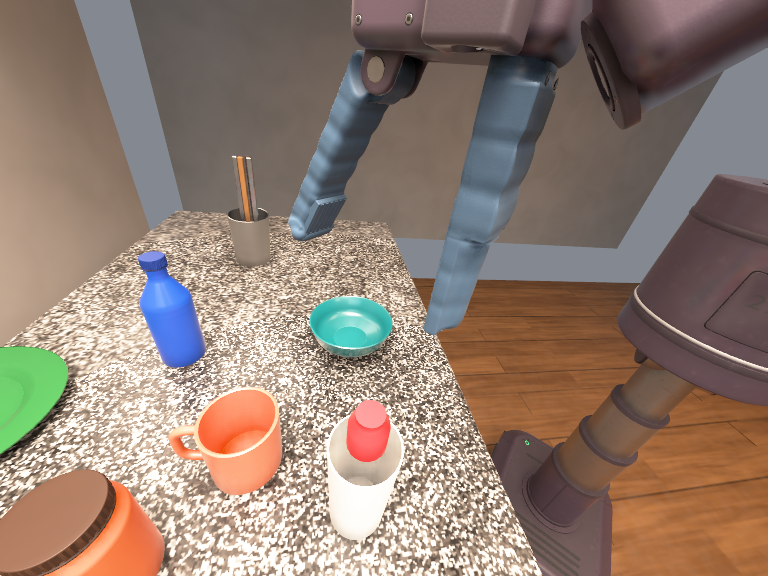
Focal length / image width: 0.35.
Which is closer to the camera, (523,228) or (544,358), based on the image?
(544,358)

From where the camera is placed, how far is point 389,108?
2688 mm

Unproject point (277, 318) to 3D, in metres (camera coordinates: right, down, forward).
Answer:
(-0.234, 0.067, 0.643)

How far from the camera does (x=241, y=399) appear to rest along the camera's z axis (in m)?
0.386

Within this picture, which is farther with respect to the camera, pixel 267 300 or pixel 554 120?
pixel 554 120

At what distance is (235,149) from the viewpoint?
8.792ft

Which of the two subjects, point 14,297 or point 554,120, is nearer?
point 14,297

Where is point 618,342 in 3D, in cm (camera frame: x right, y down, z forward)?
(178.0, 41.4, 222.3)

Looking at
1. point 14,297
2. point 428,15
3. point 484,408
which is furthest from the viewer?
point 484,408

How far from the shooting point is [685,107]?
10.162ft

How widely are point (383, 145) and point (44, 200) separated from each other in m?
2.479

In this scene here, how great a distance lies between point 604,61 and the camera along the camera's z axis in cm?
9.1

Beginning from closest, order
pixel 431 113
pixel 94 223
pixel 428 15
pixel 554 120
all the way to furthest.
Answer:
pixel 428 15, pixel 94 223, pixel 431 113, pixel 554 120

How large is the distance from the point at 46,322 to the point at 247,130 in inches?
102.14

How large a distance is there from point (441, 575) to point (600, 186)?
4280 mm

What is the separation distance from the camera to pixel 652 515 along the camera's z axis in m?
1.234

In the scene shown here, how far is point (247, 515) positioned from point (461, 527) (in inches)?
10.17

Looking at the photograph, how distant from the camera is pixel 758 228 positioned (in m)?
0.453

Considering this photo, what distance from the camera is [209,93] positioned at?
7.975 feet

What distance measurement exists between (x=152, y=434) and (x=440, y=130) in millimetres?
3127

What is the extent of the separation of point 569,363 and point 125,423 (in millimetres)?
2253

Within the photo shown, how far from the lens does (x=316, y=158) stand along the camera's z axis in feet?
0.642

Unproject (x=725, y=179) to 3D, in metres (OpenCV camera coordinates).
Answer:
(0.589, -0.187, 0.505)
